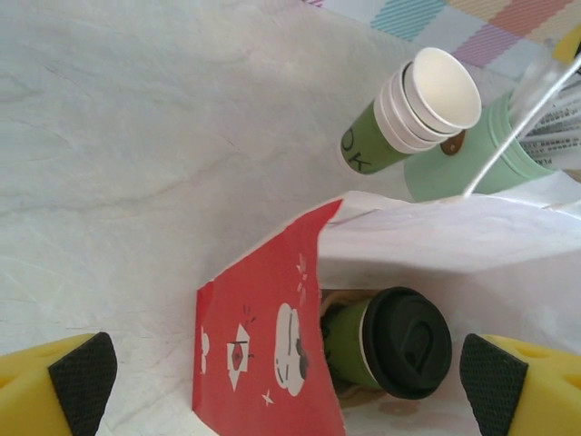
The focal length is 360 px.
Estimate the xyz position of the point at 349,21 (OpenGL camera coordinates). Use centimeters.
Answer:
(10.0, 30.7, -55.0)

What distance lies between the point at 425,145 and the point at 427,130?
28 mm

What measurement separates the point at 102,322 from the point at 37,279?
64 mm

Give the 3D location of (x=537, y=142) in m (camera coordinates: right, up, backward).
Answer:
(0.292, 0.089, -0.408)

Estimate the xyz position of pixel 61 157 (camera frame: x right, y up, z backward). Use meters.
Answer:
(-0.209, 0.057, -0.329)

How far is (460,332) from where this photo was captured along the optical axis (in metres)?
0.307

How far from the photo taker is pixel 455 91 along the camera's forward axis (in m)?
0.357

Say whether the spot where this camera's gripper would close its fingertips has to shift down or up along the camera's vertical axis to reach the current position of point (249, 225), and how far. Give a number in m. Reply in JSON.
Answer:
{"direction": "up", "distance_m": 0.028}

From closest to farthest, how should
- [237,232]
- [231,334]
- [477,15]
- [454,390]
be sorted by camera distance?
[231,334] → [454,390] → [237,232] → [477,15]

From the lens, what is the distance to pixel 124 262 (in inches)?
12.86

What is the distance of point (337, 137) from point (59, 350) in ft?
1.424

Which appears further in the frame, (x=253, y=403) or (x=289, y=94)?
(x=289, y=94)

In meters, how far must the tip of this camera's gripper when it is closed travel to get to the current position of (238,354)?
0.140

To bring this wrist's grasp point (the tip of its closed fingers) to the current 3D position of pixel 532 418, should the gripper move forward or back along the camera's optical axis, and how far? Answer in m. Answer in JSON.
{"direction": "back", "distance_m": 0.024}

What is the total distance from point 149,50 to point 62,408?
0.410m

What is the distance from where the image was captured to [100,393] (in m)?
0.088

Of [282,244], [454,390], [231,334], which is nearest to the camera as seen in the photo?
[282,244]

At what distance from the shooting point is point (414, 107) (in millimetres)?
332

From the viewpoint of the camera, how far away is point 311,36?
1.660 ft

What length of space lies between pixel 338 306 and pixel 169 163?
0.224 metres

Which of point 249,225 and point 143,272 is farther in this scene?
point 249,225

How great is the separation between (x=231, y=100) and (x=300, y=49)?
14.2 cm

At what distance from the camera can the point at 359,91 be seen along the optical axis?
51.6cm

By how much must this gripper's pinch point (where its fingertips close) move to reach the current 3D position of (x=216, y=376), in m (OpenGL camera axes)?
(-0.050, -0.078, -0.162)

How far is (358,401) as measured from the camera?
1.025 ft

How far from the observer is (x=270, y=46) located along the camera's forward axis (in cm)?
47.0

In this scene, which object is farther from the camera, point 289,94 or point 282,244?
point 289,94
